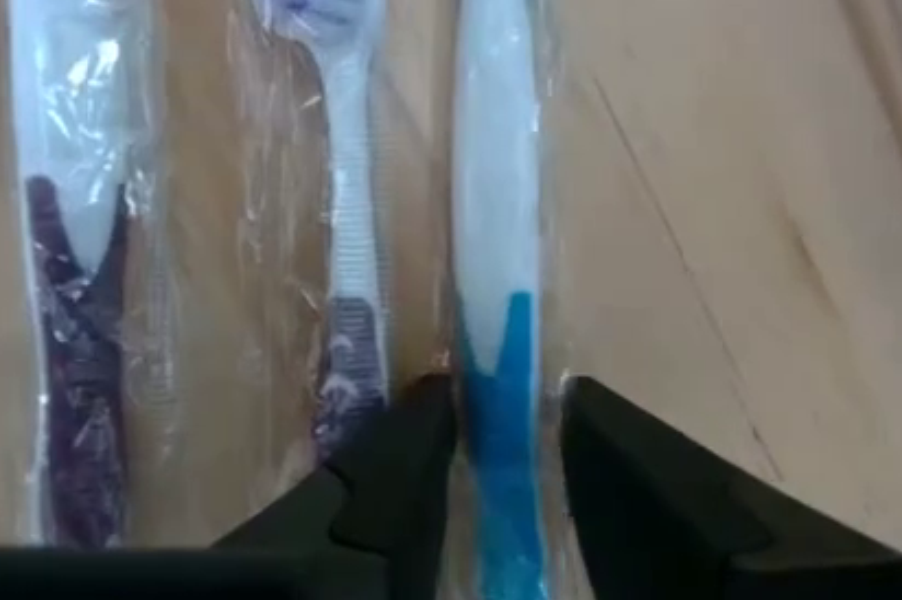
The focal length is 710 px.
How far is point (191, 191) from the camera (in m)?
0.093
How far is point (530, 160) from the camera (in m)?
0.097
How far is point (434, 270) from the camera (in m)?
0.100
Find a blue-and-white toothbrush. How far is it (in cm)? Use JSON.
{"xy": [498, 104], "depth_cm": 9.6}
